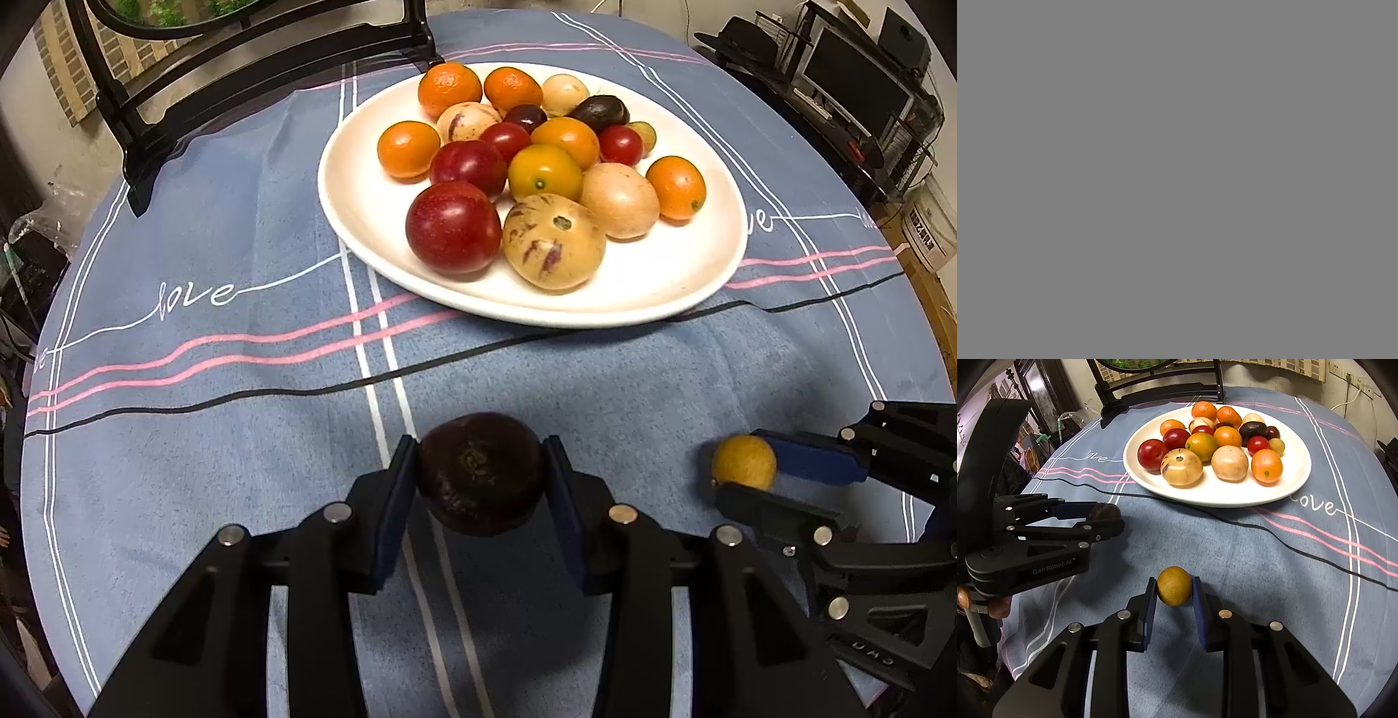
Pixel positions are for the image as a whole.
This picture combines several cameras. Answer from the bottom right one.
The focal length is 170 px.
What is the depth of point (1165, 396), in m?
0.34
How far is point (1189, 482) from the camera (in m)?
0.17
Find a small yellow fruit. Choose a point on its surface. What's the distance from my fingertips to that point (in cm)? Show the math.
Where the fingertips would meet: pixel (1176, 586), depth ≈ 12.9 cm
Small yellow fruit: pixel (1174, 586), depth ≈ 11.0 cm
Forward = object depth - fingertip depth = 11.0 - 12.9 = -1.9 cm
Right of the fingertips ≈ -0.2 cm
Down from the fingertips ≈ -0.5 cm
Straight-line distance = √(forward² + right² + down²) = √((-1.9)² + (-0.2)² + (-0.5)²) = 2.0 cm
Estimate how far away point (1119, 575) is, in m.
0.16
